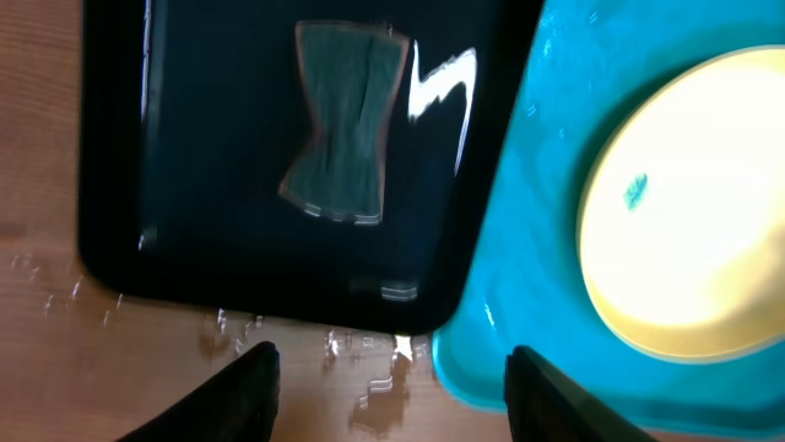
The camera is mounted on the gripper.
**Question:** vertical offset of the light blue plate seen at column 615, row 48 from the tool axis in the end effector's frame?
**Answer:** Shift 6.2 cm up.

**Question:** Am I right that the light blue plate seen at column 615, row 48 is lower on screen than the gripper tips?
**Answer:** No.

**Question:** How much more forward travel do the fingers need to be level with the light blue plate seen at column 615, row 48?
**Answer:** Estimated 16.4 cm.

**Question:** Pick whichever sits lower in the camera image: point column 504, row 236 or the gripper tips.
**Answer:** The gripper tips are lower in the camera image.

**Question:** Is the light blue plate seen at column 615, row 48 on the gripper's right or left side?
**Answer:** Hmm, right.

